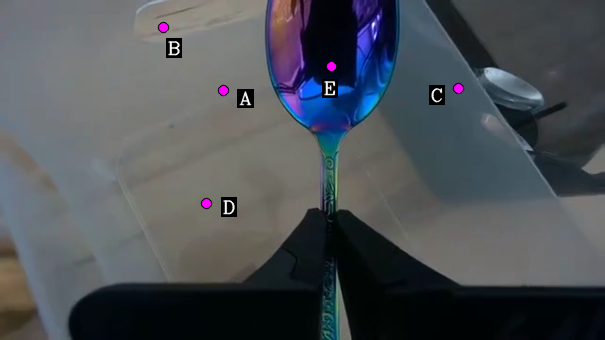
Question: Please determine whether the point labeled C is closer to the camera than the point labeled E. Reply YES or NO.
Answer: NO.

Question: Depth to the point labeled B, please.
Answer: Looking through the camera, the point labeled B is about 16.8 cm away.

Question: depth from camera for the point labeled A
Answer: The depth of the point labeled A is 16.9 cm.

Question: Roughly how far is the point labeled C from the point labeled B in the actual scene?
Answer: The point labeled C and the point labeled B are 20.2 cm apart.

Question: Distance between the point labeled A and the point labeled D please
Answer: The actual distance between the point labeled A and the point labeled D is close to 6.4 cm.

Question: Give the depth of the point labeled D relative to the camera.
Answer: Looking through the camera, the point labeled D is about 15.0 cm away.

